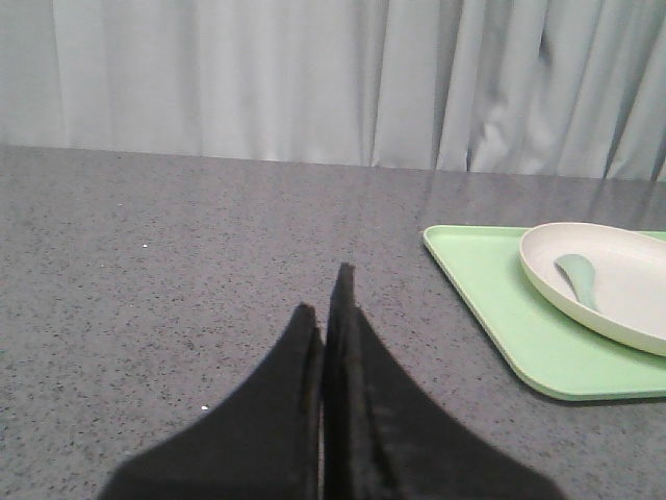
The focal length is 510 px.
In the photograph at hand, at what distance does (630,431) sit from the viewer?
351 mm

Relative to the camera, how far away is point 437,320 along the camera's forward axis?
0.444 m

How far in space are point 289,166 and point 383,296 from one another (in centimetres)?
35.3

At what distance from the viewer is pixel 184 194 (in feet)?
2.055

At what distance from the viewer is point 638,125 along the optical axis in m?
0.854

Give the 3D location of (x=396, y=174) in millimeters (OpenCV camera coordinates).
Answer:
(98, -81, 789)

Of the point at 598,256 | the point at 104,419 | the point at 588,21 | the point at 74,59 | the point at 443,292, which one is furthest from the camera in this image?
the point at 588,21

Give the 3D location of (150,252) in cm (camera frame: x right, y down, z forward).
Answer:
(-17.7, 2.5, 49.3)

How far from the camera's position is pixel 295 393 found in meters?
0.080

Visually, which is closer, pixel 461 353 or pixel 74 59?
pixel 461 353

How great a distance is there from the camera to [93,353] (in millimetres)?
361

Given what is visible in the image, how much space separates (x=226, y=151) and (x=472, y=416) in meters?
0.545

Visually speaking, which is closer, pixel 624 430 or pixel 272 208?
pixel 624 430

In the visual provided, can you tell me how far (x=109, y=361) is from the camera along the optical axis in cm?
35.5

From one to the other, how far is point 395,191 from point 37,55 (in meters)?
0.503

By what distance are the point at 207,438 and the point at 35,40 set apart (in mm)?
742

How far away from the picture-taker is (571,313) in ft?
1.453

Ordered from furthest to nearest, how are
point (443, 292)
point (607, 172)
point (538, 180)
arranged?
point (607, 172) → point (538, 180) → point (443, 292)

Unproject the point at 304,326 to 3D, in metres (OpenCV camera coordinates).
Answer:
(-0.006, 0.021, 0.110)

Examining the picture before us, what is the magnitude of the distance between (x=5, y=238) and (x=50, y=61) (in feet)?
0.969

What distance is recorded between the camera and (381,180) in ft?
2.481

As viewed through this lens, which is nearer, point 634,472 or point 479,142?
point 634,472

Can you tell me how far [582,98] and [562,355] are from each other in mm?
552
